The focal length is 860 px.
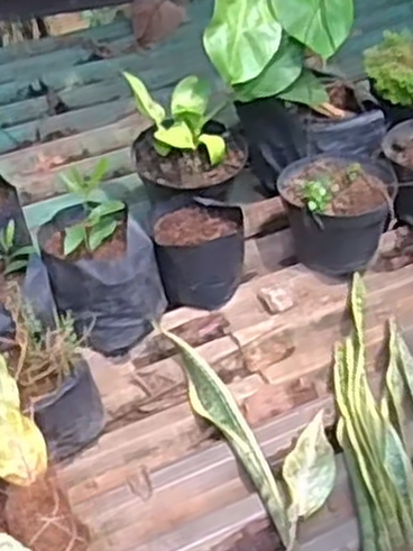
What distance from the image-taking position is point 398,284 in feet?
4.13

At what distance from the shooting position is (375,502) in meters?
0.95

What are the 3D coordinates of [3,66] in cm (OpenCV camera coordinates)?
(-41.3, -42.6, 175.2)

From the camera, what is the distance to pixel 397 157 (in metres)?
1.33

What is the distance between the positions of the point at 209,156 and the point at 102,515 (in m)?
0.55

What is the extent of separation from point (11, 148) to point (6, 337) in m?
0.62

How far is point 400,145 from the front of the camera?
4.374 ft

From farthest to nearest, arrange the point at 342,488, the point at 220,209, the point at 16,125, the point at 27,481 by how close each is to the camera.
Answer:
the point at 16,125 → the point at 220,209 → the point at 342,488 → the point at 27,481

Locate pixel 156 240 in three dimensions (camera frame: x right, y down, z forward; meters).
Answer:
(-0.070, -0.049, 1.201)

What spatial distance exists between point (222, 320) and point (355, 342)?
0.639ft

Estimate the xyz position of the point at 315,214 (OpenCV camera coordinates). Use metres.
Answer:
(0.152, -0.084, 1.186)

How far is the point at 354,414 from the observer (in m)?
1.05

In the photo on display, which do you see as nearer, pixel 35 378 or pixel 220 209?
pixel 35 378

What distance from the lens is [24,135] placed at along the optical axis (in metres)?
1.59

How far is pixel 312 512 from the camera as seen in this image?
0.98m

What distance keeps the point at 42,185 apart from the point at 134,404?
507 millimetres

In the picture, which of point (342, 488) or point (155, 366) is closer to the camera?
point (342, 488)

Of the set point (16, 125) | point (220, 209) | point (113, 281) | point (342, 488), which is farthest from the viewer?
point (16, 125)

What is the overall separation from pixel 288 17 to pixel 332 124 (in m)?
0.21

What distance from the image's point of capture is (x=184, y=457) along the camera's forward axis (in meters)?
1.04

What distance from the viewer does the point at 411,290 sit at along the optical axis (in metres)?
1.25

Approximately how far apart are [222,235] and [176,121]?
0.18 m
